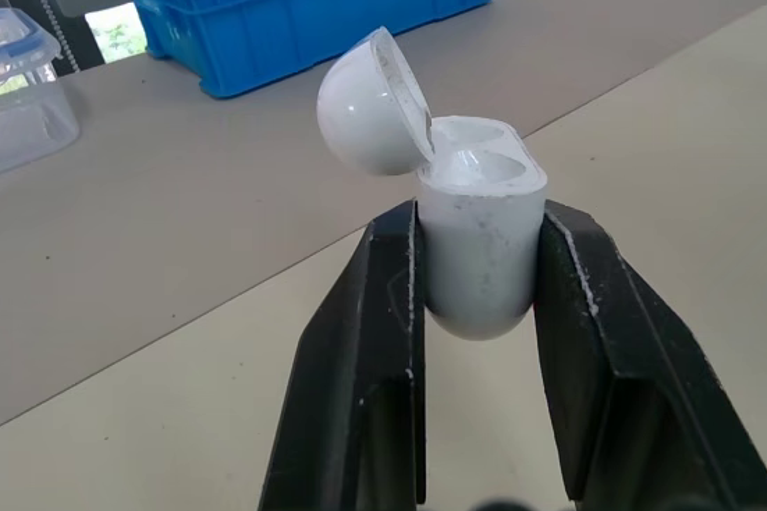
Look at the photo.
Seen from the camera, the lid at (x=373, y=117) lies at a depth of 7.7cm.
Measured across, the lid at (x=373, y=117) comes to 1.6cm.
